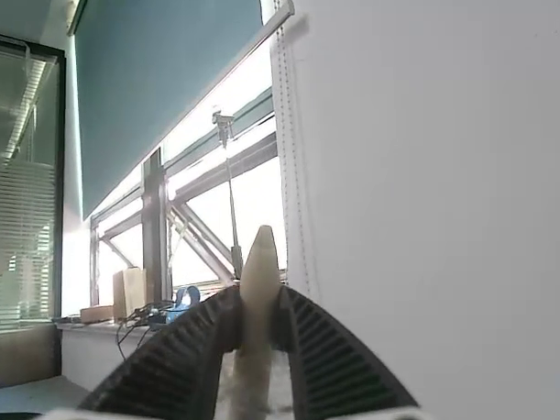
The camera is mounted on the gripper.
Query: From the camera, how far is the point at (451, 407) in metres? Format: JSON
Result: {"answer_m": 0.472}
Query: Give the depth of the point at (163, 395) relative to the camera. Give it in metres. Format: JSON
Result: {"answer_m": 0.082}
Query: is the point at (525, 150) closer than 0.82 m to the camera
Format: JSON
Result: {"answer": true}
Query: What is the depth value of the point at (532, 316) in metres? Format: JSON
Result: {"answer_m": 0.404}
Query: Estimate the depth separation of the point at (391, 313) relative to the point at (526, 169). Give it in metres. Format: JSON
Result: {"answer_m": 0.127}
